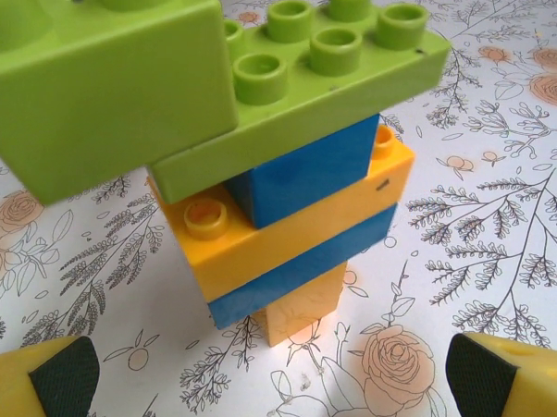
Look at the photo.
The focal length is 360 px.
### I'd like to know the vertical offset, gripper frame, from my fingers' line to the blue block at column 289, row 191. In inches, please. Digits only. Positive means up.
1.8

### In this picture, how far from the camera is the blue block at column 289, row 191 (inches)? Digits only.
2.9

